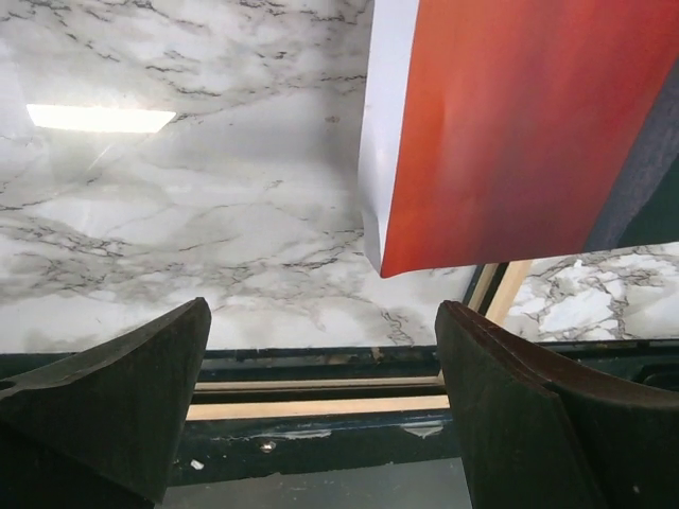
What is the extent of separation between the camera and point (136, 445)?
0.10m

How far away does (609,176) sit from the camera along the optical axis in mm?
217

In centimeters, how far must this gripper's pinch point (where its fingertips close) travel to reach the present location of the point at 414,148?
8.1

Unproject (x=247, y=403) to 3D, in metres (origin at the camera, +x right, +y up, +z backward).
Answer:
(-0.061, -0.093, -0.268)

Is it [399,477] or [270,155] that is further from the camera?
[399,477]

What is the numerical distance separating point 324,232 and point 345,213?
0.02 m

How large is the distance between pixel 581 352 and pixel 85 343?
358 mm

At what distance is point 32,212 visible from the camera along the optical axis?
0.19 metres

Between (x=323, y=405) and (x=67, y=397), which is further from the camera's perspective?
(x=323, y=405)

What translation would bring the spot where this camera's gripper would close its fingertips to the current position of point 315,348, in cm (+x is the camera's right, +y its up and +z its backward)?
(-1.1, -4.0, -12.7)

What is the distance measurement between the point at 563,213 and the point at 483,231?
0.160 feet

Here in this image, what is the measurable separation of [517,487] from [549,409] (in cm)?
2.4

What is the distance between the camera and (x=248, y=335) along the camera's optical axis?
0.26 metres

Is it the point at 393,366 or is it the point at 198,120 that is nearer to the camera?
the point at 198,120

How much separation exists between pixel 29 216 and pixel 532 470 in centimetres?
22.5

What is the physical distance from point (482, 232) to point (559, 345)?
0.17m

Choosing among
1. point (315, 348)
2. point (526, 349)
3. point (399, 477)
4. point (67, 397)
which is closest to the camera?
point (67, 397)

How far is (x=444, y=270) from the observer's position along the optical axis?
0.26 metres

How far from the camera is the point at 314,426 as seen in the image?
32.5 cm

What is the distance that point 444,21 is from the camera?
153mm

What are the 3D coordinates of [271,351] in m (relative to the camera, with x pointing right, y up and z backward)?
(-0.046, -0.060, -0.271)

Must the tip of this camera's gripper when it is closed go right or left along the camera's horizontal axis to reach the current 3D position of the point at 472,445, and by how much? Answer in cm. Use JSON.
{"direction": "right", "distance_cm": 4.1}

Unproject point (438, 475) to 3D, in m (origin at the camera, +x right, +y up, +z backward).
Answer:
(0.094, -0.212, -0.404)

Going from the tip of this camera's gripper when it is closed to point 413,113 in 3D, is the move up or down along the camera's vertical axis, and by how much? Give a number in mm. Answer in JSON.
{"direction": "up", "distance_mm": 78}

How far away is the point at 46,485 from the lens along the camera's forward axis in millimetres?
68

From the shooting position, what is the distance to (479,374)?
0.10 metres

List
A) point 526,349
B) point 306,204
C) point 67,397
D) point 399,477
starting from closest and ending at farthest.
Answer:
point 67,397
point 526,349
point 306,204
point 399,477
